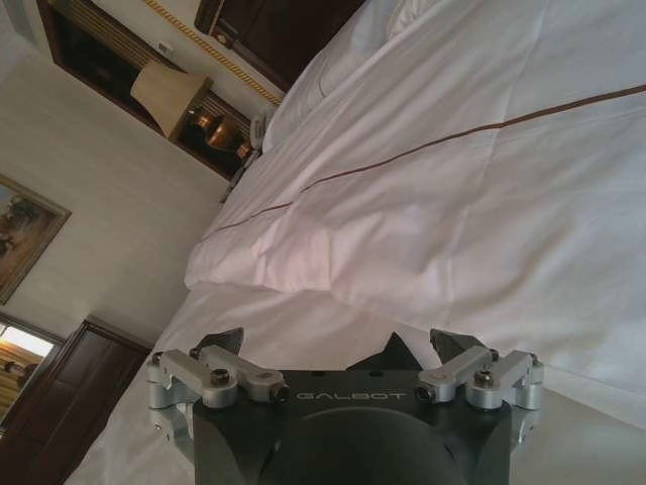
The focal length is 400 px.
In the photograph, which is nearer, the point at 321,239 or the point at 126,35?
the point at 321,239

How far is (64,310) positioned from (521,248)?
11.252 ft

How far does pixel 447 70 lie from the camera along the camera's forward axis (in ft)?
1.435

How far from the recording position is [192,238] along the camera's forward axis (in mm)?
3438

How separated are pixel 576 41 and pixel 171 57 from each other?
242.9 cm

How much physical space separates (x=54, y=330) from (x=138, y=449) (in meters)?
2.609

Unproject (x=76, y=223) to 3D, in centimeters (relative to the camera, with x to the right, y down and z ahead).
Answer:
(-188.3, -16.9, 304.1)

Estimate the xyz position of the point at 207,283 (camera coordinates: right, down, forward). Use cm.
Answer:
(-37.6, 12.8, 133.1)

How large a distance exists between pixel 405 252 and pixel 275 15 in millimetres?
1592

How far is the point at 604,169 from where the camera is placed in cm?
23.2

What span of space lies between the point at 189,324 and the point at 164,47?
181.1cm

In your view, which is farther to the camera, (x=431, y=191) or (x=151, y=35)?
(x=151, y=35)

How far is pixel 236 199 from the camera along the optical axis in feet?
3.996

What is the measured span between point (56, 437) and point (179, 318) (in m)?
1.915

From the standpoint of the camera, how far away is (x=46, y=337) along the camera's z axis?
2.858 m

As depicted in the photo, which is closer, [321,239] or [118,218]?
[321,239]

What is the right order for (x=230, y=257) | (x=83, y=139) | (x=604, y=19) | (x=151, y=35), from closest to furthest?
1. (x=604, y=19)
2. (x=230, y=257)
3. (x=151, y=35)
4. (x=83, y=139)

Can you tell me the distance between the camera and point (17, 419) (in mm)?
2413

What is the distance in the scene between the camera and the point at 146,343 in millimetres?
3195

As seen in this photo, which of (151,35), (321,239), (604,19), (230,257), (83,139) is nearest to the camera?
(604,19)

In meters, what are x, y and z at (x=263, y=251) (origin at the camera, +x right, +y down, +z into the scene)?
(-0.104, 0.010, 0.747)

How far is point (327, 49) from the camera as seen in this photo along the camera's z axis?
1423 mm

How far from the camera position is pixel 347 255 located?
43.7 cm
